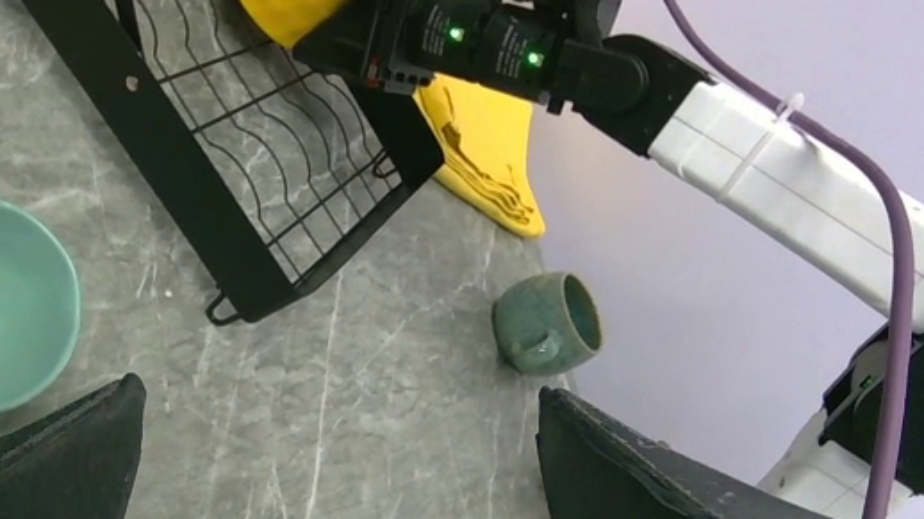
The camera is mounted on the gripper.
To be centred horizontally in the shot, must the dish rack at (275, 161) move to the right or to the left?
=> Right.
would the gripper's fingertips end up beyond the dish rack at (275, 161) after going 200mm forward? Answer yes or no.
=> No.
